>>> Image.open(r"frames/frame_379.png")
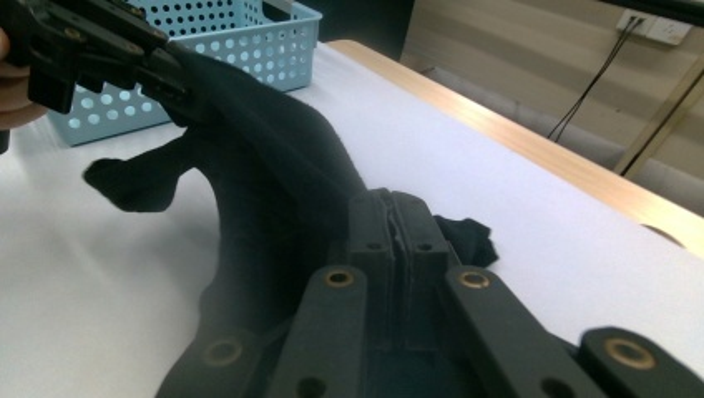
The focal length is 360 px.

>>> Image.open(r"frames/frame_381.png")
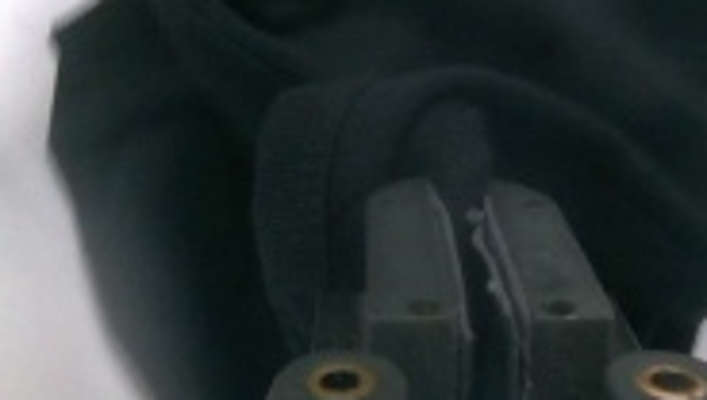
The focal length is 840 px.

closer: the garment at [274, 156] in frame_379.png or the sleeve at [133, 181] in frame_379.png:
The garment
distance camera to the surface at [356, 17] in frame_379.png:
1.25 m
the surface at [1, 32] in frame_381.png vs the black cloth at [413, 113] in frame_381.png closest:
The black cloth at [413, 113] in frame_381.png
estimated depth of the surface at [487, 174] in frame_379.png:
0.35 m
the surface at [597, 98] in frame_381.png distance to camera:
0.16 m
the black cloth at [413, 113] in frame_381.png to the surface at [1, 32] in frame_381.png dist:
0.19 m
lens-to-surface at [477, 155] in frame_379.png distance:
0.38 m
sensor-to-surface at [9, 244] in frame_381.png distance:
0.21 m
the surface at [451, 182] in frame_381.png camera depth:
0.11 m
